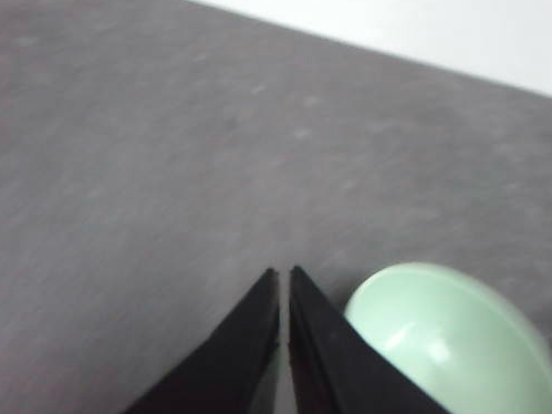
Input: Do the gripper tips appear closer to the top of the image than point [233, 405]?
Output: yes
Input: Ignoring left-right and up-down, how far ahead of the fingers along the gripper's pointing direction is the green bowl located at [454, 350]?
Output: 18.0 centimetres
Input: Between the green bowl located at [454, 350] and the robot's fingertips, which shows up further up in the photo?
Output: the robot's fingertips
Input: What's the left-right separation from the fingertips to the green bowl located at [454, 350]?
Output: right: 11.7 centimetres
